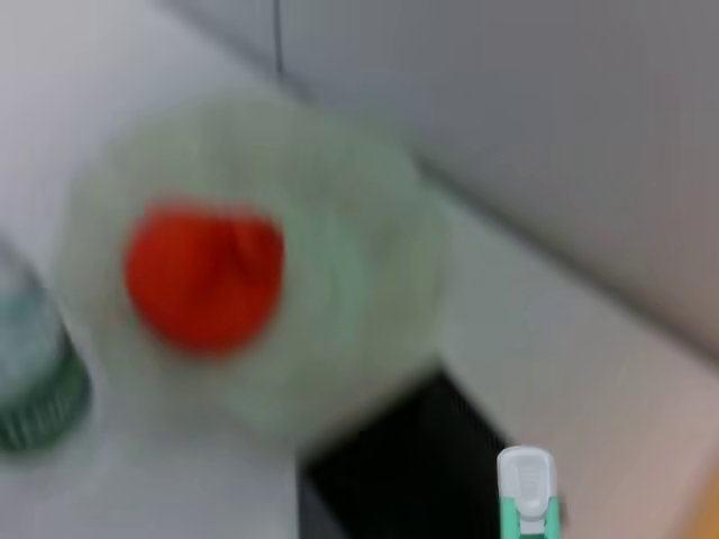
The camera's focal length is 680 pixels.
Q: So how far away from us is the surface at (14, 429) in this picture?
A) 32.0 cm
B) 52.4 cm
C) 19.6 cm
D) 12.0 cm
A: A
Q: Can you tell me which is farther away, the surface at (700, 107) or the surface at (449, 183)?
A) the surface at (449, 183)
B) the surface at (700, 107)
A: A
Q: Measure how far the surface at (449, 183) and the surface at (700, 107) are from each other.
A) 18.1 cm
B) 11.2 cm
A: A
Q: what depth is the surface at (207, 133) at
A) 23.4 cm
B) 44.5 cm
A: B
Q: Estimate the distance between the camera and the surface at (190, 230).
A) 35.9 cm
B) 12.4 cm
C) 21.1 cm
D) 61.0 cm
A: A
Q: Straight-line distance, the surface at (491, 140) to the surface at (502, 355)?
A) 30.5 cm
B) 13.9 cm
A: B
Q: what is distance of the surface at (502, 355) to the camera
A) 9.2 cm
B) 40.3 cm
C) 15.1 cm
D) 24.6 cm
A: B
Q: What's the range from the camera to the surface at (491, 140)?
A) 43.9 cm
B) 62.4 cm
A: A
